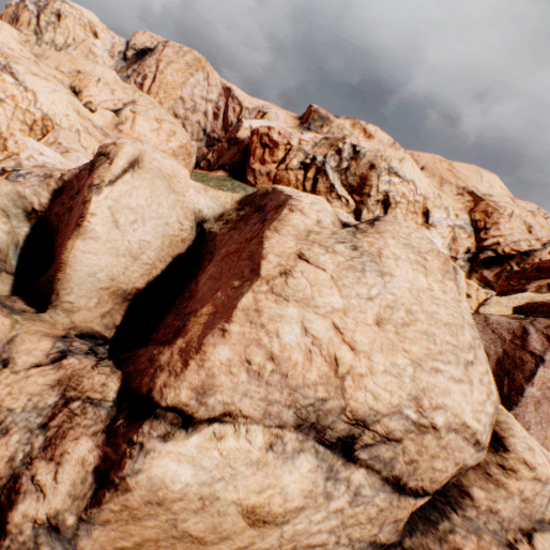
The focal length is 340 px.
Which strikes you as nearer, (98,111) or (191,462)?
(191,462)

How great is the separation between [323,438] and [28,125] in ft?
151

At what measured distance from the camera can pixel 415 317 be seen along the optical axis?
123 inches

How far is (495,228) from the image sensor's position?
60450 mm

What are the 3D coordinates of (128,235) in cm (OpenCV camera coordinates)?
(-201, -54, 459)

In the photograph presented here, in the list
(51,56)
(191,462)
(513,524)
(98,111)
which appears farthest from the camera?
(51,56)

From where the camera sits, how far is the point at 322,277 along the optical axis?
317cm

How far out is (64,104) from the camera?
38596mm

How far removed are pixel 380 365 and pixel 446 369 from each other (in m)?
0.58

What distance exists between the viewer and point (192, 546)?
102 inches

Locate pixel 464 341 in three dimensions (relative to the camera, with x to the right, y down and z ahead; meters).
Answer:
(1.68, 0.58, 3.15)

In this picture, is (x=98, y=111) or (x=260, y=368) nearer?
(x=260, y=368)

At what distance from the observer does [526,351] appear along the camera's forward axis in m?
5.59

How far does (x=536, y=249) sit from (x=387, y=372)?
72.6m

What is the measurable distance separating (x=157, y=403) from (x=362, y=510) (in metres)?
1.82

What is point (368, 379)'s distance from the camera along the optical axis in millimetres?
2824

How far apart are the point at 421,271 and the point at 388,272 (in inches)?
15.7

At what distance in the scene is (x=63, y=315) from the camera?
4.21m

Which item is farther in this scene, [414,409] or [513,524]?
[513,524]

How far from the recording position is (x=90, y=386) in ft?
10.3

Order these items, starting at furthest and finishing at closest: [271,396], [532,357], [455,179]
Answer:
[455,179]
[532,357]
[271,396]

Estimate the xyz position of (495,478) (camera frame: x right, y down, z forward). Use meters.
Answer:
(1.92, 1.76, 3.15)

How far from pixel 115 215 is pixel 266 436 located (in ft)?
11.1
